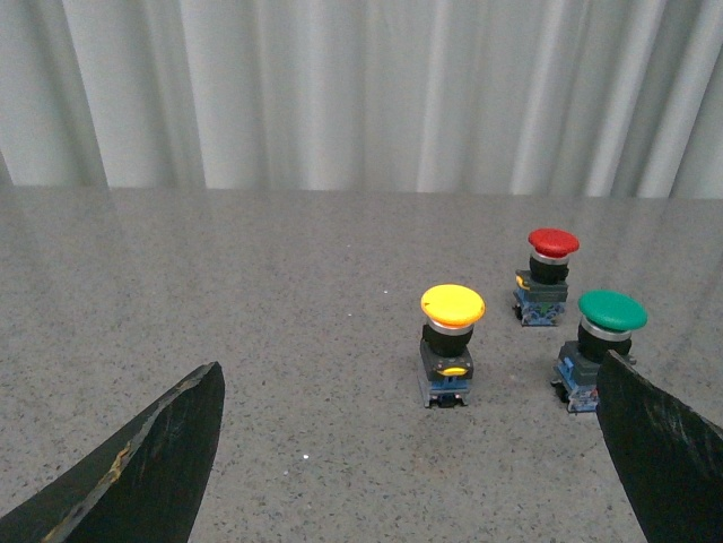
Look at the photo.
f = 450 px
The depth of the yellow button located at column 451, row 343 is 275 mm.
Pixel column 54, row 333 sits 367 mm from the camera.
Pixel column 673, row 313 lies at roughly 405 mm from the camera.
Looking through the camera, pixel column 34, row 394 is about 307 mm away.
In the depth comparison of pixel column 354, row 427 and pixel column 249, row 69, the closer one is pixel column 354, row 427.
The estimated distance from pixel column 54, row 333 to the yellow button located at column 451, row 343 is 320 mm.
